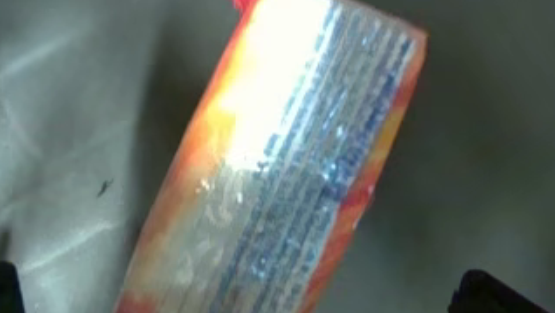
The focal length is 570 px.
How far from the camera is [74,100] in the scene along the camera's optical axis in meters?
0.129

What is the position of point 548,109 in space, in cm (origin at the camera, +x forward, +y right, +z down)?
(13.9, 6.4, -1.2)

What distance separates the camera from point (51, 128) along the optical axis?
0.129 metres

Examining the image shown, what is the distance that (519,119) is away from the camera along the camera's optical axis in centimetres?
13.8

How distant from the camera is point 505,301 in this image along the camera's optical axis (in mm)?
85

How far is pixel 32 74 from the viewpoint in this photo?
127mm

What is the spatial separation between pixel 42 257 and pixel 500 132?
0.369ft

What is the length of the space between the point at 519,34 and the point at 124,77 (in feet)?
0.309

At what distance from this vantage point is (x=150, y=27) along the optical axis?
0.128m

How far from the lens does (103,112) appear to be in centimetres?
12.9

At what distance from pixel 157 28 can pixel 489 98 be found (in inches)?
3.15

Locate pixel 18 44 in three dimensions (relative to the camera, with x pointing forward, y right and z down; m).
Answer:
(0.126, -0.061, -0.026)

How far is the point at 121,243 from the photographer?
0.436 ft

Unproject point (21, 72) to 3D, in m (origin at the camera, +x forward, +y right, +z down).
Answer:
(0.127, -0.060, -0.020)

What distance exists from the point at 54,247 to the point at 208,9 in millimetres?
67

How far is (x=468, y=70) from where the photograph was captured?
136mm

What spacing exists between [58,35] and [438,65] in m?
0.090

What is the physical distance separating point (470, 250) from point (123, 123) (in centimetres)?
8.6
